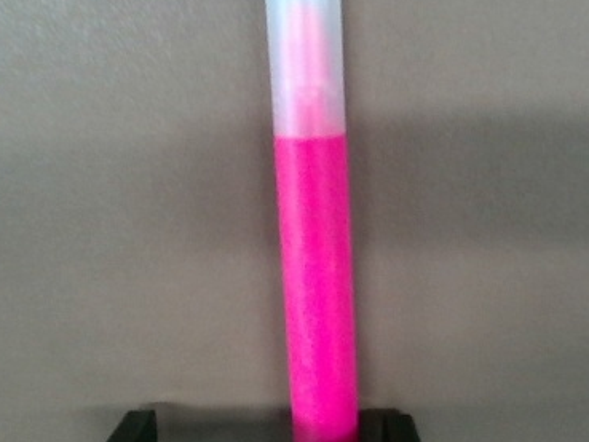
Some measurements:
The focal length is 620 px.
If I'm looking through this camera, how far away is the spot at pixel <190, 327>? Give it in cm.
15.2
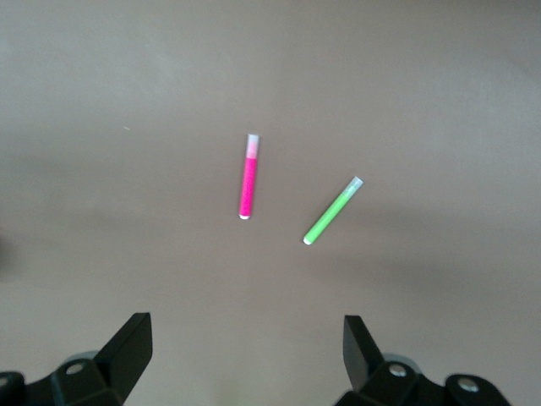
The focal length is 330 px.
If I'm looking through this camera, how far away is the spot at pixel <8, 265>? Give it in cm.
56.9
